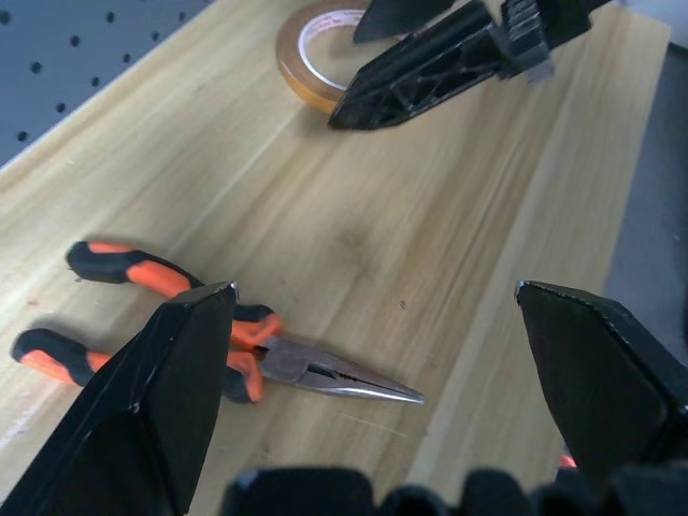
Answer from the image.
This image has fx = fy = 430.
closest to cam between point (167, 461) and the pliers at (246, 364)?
point (167, 461)
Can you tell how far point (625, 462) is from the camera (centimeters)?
~6.7 centimeters
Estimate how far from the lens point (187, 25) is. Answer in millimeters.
~271 millimeters
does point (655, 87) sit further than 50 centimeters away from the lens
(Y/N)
N
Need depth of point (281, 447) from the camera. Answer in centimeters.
~16.8 centimeters
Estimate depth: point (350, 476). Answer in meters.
~0.047 meters
